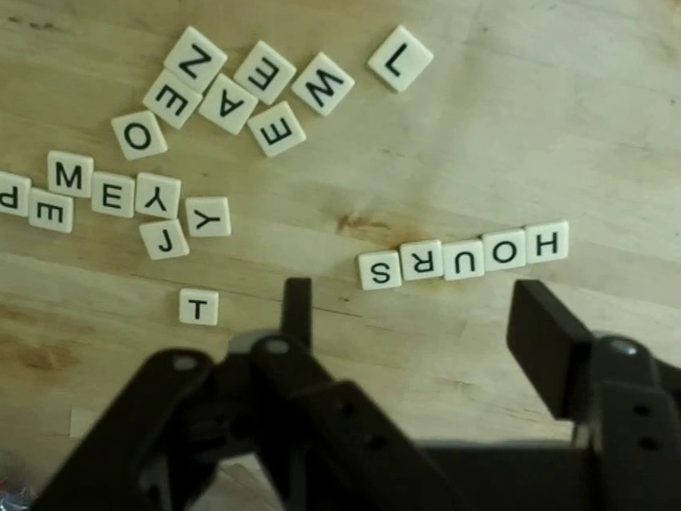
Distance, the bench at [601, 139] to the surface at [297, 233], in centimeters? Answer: 13.4 centimetres
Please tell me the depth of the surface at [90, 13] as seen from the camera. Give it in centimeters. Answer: 21.7 centimetres
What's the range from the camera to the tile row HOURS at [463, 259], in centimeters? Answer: 26.9 centimetres
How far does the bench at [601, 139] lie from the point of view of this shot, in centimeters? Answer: 24.8 centimetres
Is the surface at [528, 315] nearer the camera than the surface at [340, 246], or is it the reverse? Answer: the surface at [528, 315]
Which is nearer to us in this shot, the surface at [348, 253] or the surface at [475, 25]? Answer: the surface at [475, 25]
